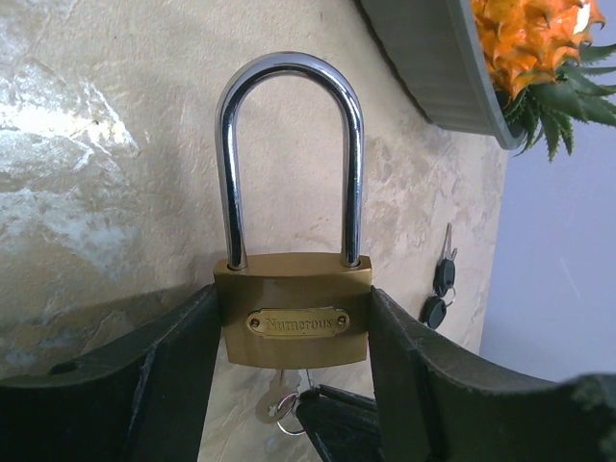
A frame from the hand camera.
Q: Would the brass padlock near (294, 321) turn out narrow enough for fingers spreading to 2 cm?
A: no
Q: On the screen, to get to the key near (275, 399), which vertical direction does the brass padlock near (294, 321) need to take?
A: down
